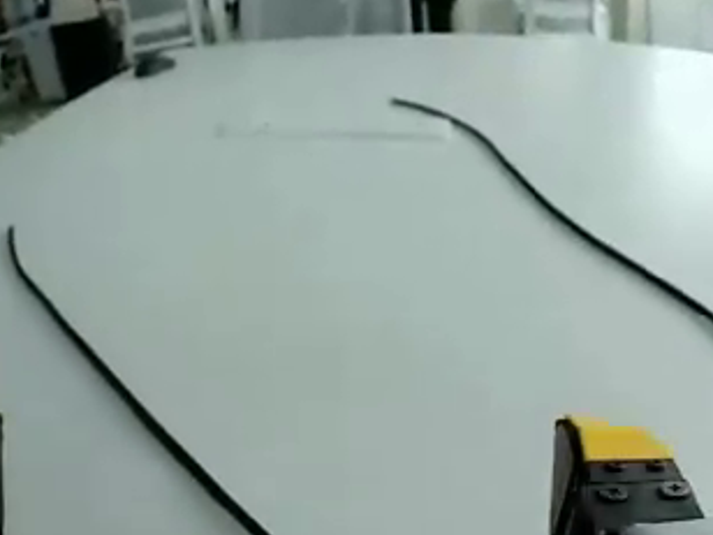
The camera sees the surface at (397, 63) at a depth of 85.2 cm.
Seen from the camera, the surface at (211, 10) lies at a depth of 308.2 cm.
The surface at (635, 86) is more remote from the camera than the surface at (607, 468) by 60.3 cm.
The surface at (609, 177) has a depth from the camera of 46.6 cm.
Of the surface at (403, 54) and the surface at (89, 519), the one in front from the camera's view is the surface at (89, 519).
